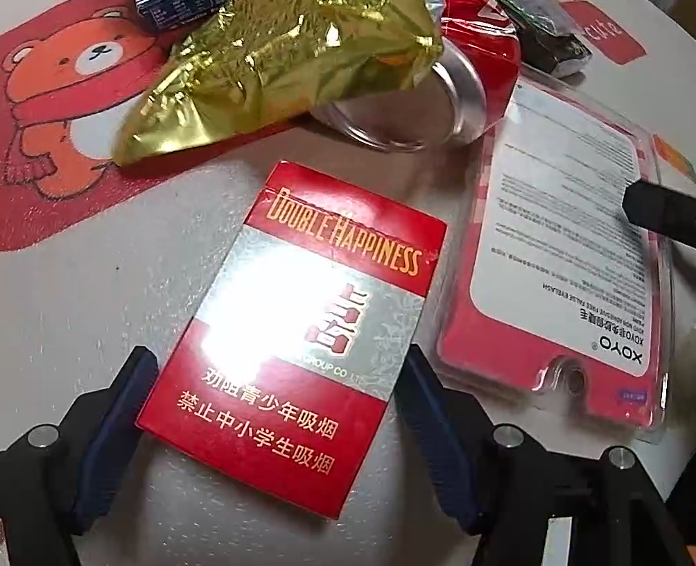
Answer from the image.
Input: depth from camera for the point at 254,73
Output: about 11.8 cm
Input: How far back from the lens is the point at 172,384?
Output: about 9.6 cm
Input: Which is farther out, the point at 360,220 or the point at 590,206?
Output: the point at 590,206
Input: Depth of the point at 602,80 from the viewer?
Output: about 23.0 cm
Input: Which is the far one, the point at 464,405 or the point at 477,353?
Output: the point at 477,353
